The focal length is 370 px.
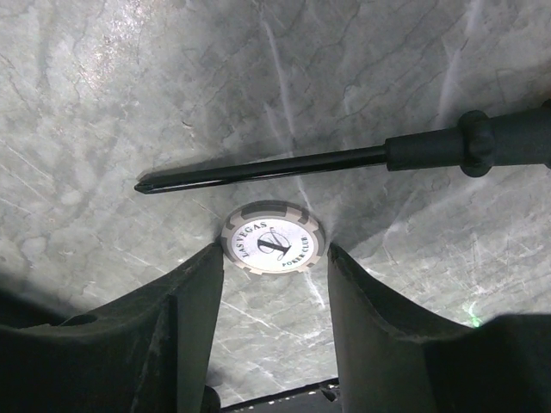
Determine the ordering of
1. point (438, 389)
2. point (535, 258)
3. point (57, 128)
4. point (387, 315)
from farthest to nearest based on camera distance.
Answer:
point (535, 258), point (57, 128), point (387, 315), point (438, 389)

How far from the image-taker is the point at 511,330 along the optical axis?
0.105 ft

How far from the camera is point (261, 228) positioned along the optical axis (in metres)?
0.137

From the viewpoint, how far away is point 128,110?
10.8 centimetres

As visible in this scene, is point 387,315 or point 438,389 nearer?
point 438,389

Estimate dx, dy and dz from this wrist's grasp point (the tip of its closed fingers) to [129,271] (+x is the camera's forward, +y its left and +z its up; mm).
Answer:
(17, 64, -11)

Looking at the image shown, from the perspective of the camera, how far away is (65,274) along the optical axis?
0.171 meters

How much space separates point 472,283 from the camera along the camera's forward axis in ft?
0.527

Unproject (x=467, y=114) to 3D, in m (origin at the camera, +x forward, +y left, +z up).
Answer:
(0.095, -0.050, 0.024)

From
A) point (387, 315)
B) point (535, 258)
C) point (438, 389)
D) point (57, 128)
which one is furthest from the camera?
point (535, 258)

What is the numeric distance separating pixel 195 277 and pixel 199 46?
61mm

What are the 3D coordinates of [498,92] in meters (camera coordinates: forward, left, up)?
(0.097, -0.060, 0.031)

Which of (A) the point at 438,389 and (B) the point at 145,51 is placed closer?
(A) the point at 438,389

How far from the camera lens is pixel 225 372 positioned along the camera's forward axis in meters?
0.244

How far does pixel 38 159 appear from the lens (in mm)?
123

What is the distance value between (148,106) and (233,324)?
0.128 metres

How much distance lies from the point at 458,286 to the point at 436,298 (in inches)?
0.47

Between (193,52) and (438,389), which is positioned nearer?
(438,389)

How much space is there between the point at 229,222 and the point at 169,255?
37 mm

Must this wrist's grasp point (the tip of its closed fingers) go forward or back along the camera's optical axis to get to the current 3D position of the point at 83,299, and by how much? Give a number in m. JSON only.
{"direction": "forward", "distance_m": 0.037}

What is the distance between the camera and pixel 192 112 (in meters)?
0.108

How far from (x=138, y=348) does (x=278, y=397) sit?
239 mm

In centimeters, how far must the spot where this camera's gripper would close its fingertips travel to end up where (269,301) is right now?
4.1

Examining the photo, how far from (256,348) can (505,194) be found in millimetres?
155

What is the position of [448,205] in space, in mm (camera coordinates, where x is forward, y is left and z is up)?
(128, -61, 0)

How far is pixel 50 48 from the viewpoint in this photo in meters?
0.097

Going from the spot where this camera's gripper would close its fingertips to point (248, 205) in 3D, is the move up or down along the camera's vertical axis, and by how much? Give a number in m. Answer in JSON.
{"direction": "up", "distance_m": 0.018}
